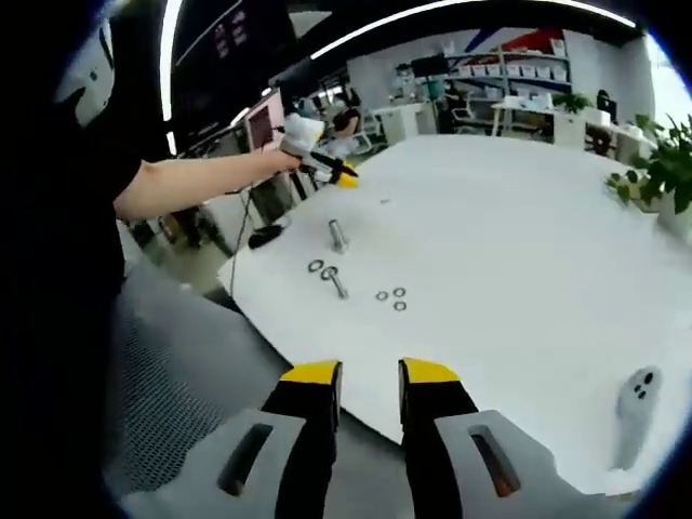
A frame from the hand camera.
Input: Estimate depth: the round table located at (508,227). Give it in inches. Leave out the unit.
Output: 14.8
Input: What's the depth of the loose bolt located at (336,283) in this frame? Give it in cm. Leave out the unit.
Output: 35.6
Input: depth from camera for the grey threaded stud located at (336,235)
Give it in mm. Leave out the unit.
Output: 449
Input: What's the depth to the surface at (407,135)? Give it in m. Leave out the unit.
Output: 3.161
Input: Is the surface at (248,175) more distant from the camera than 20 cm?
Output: Yes.
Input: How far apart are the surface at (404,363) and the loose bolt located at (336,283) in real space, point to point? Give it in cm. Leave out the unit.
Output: 26.4
